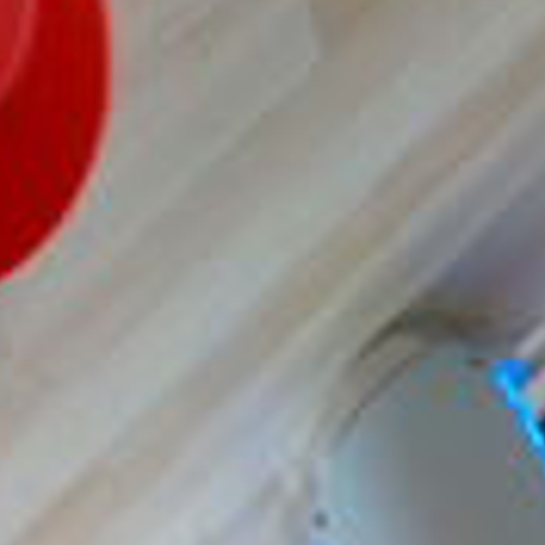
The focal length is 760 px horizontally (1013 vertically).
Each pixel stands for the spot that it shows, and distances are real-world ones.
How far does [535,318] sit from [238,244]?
0.251m

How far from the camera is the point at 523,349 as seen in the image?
0.536 metres

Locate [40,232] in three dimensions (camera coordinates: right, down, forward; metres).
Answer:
(-0.079, -0.010, 0.268)

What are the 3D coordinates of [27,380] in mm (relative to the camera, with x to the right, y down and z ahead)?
(-112, 37, 357)

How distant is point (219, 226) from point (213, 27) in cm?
7.6

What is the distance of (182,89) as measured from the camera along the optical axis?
32.1cm

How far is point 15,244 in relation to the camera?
10.60 inches

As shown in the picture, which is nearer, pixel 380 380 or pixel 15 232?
pixel 15 232

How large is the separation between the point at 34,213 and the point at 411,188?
0.209 metres

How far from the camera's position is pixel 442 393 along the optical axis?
44.3cm

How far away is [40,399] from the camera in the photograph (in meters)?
0.366

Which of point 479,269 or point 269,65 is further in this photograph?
point 479,269

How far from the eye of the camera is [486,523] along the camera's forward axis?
0.408m

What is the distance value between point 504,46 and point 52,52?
8.92 inches

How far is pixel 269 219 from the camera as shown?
0.375 m

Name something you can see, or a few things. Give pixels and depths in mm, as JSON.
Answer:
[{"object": "bowl", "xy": [3, 102], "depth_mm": 286}]

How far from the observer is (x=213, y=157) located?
34.4cm
